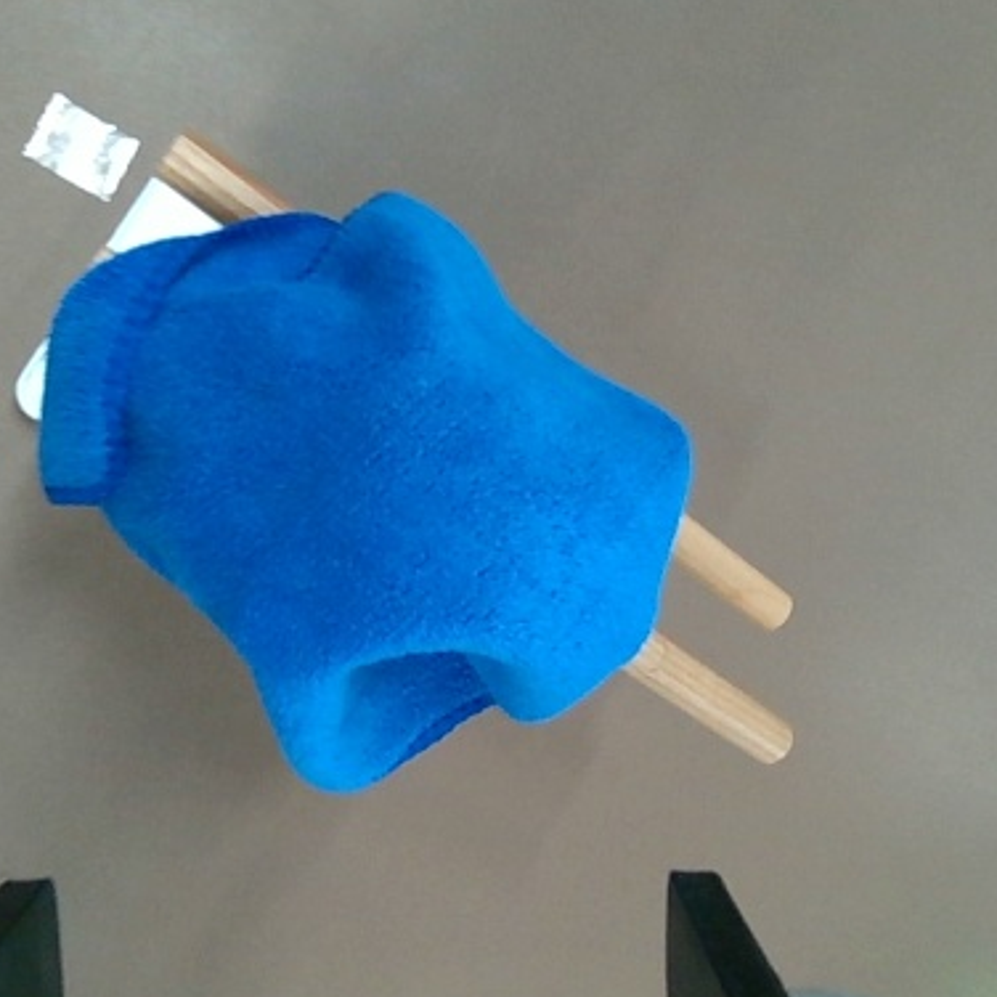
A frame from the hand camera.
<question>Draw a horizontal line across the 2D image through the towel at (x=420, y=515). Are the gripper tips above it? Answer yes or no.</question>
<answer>no</answer>
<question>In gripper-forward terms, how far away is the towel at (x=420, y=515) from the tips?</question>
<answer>0.049 m</answer>
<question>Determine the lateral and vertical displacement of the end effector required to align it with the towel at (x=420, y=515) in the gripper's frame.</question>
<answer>0.008 m right, 0.057 m up</answer>
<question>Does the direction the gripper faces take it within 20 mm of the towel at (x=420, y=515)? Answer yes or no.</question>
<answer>no</answer>
